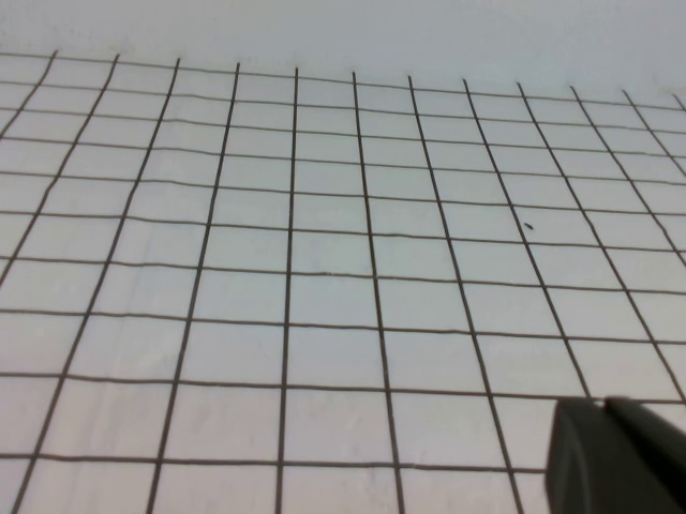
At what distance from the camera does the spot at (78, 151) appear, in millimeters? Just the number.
456

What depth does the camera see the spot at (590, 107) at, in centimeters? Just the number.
60

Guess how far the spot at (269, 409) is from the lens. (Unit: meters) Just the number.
0.32

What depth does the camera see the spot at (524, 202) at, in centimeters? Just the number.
47

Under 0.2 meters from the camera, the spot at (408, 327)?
No.

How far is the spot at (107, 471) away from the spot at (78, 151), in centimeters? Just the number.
25

